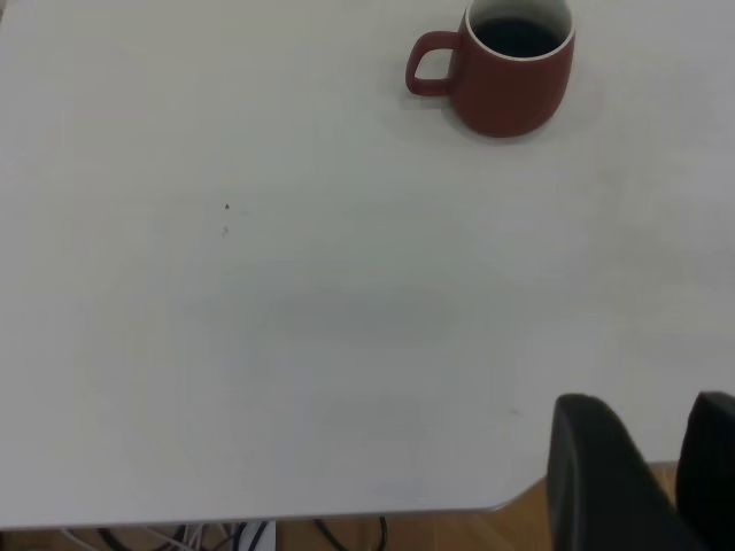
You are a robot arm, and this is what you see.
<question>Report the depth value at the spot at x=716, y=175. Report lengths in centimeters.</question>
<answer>Around 56.3 centimeters.</answer>
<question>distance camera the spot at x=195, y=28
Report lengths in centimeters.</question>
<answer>Around 64.4 centimeters.</answer>
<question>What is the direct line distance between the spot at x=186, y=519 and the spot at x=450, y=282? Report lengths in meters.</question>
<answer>Around 0.243 meters.</answer>
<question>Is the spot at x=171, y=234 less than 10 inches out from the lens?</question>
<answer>No.</answer>
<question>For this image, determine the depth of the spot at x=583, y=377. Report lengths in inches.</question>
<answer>Around 19.3 inches.</answer>
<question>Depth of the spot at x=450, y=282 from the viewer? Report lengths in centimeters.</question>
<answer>Around 52.4 centimeters.</answer>
